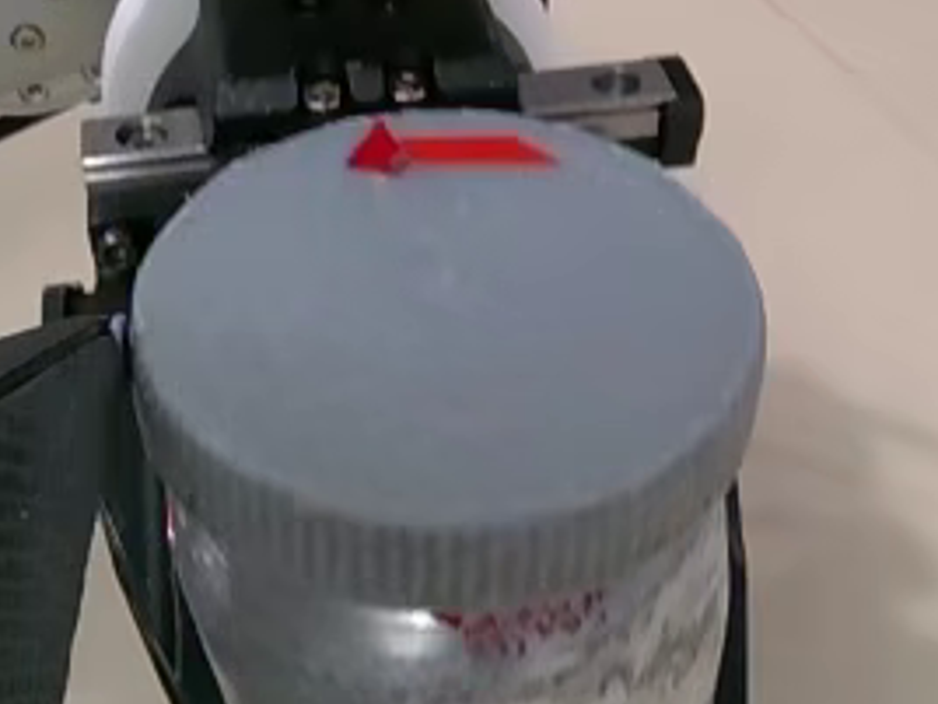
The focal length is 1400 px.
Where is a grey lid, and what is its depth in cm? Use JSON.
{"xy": [435, 383], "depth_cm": 9.2}
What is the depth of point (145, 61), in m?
0.175
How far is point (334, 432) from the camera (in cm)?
8.9
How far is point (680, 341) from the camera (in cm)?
9.5
